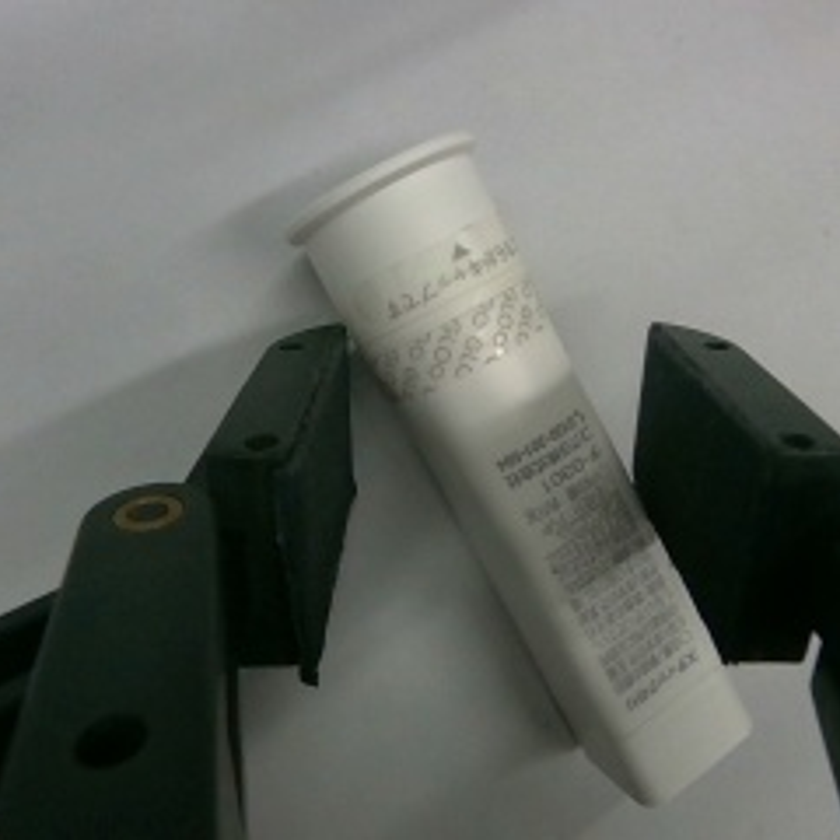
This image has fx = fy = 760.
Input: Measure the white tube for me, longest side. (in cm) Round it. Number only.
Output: 9
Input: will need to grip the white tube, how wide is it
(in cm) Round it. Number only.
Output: 2
